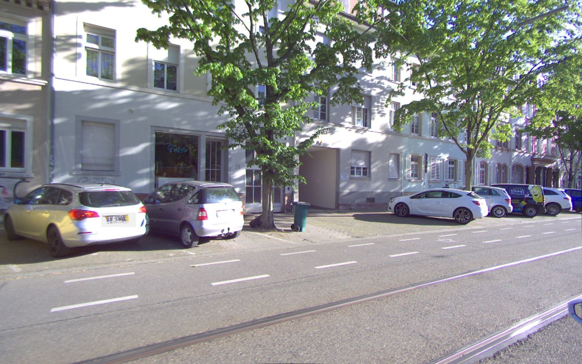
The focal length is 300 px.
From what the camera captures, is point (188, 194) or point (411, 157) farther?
point (411, 157)

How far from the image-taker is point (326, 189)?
18298 mm

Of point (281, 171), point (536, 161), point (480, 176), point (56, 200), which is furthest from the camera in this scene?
point (536, 161)

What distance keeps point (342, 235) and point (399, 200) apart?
7.07m

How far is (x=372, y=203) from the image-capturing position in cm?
1867

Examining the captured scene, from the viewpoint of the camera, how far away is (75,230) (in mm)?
5981

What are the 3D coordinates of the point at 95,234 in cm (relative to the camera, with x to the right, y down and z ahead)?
(-404, 100, 609)

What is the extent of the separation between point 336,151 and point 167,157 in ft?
37.0

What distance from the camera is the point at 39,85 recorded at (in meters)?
10.4

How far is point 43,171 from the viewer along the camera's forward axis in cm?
1050

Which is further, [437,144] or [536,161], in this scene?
[536,161]

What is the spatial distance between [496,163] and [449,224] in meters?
19.3

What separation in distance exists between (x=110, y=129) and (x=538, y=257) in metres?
13.9

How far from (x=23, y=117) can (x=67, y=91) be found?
1.60 meters

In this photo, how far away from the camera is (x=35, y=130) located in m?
10.3

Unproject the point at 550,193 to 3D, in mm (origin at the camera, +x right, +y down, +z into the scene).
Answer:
(16124, 576, 18664)

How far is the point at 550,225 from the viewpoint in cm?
1213

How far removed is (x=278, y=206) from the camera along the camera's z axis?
1553 cm

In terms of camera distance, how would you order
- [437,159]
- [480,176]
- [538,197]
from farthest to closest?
[480,176]
[437,159]
[538,197]

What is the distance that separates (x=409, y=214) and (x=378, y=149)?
5.77 meters

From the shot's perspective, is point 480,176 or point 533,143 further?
point 533,143

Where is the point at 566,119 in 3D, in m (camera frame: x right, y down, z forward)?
(20.40, -4.64, 22.23)

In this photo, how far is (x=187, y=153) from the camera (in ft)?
67.9
